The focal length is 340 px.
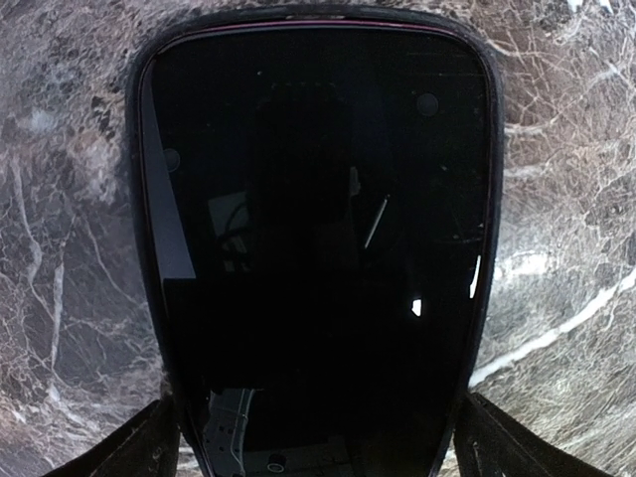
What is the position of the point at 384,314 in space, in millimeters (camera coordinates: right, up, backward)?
(16, -17, -73)

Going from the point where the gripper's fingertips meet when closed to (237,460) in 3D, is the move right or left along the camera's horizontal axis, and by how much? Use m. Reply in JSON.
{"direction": "left", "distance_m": 0.024}

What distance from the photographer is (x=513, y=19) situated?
0.197 feet

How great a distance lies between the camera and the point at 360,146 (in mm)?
62

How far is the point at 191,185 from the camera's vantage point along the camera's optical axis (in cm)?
6.3

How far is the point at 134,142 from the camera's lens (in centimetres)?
6.0

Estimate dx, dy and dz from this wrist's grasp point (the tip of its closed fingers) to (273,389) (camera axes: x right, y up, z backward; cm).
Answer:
(-1.1, 1.7, 1.4)

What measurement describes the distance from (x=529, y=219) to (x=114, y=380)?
5.09 inches

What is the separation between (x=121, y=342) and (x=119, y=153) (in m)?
0.053

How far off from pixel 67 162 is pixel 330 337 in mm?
78

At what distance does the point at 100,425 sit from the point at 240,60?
0.423ft

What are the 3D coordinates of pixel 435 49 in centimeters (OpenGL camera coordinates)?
(2.4, 3.7, -5.6)

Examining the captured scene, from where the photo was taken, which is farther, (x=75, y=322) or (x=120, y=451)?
(x=75, y=322)

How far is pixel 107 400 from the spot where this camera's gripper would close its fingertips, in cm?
7.1

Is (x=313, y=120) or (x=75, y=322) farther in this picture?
(x=75, y=322)

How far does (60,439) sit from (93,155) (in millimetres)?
127

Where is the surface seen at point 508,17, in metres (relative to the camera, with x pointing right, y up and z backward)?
(0.048, 0.053, -0.060)

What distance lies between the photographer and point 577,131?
0.068m

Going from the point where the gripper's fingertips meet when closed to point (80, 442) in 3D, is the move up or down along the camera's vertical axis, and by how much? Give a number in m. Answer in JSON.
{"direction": "down", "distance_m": 0.031}

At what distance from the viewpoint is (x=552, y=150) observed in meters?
0.070

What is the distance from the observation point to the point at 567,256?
0.078 m

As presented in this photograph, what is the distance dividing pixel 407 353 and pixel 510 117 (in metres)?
0.061

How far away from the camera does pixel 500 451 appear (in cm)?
6.1

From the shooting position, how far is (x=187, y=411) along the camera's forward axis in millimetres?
80
